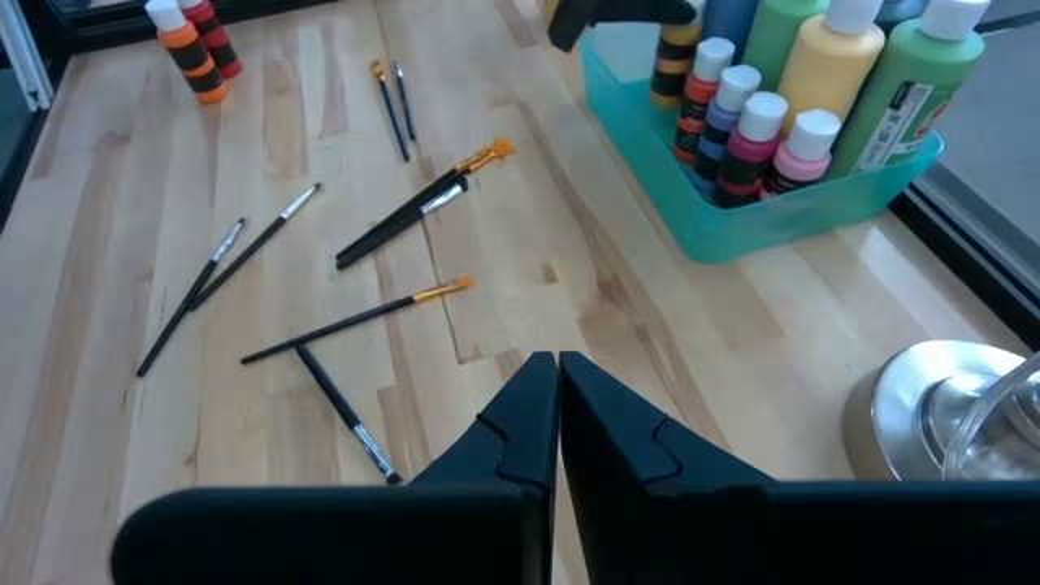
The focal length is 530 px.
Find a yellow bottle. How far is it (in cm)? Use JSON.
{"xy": [839, 41], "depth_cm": 31.6}
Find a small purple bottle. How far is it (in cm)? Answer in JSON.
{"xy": [741, 78], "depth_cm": 36.2}
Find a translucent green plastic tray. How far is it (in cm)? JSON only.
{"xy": [720, 234], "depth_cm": 36.2}
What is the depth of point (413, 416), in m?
0.338
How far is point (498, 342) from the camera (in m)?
0.366
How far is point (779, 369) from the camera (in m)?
0.341
